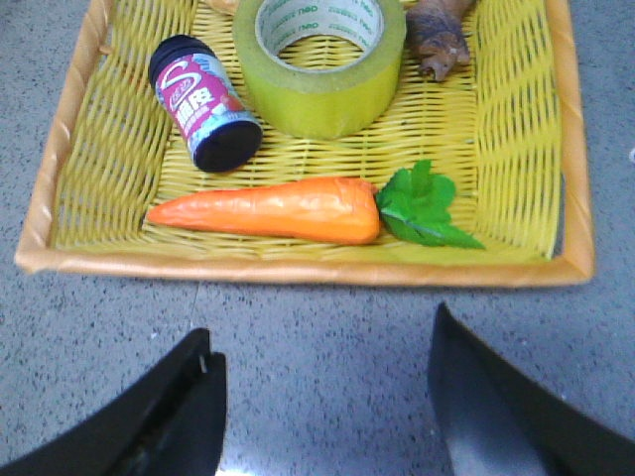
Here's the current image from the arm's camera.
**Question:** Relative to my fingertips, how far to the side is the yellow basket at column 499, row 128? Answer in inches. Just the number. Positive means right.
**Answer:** 4.5

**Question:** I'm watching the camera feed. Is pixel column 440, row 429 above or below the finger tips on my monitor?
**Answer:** below

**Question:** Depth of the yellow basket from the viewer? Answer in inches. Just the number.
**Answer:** 12.3

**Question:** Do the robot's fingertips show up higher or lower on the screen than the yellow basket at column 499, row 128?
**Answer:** lower

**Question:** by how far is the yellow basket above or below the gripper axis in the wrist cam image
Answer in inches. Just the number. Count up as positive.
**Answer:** 0.8

